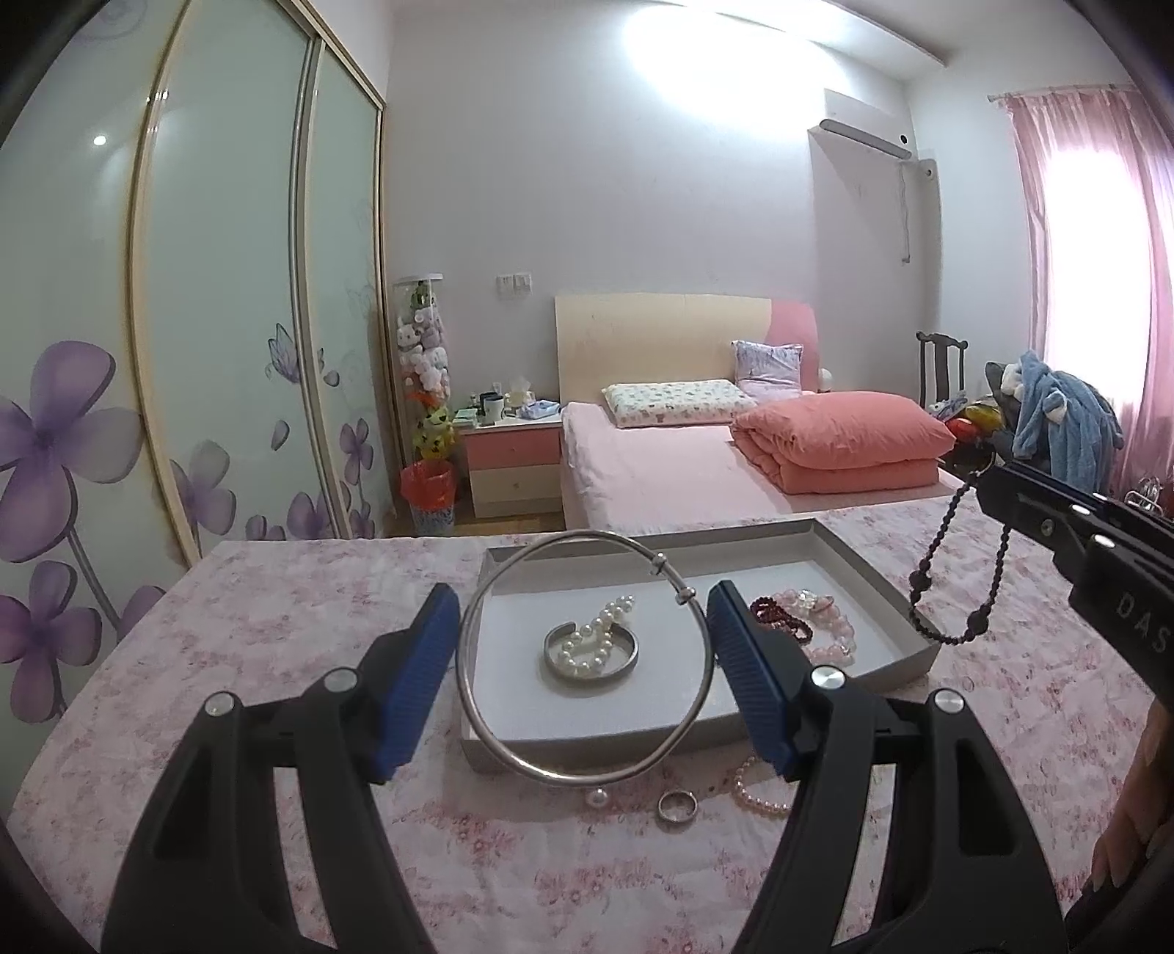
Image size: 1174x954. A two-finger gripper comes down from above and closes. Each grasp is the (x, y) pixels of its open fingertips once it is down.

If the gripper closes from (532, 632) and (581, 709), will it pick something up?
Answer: No

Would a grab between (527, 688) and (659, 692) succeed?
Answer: No

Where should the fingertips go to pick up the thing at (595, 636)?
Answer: [[530, 655], [652, 651]]

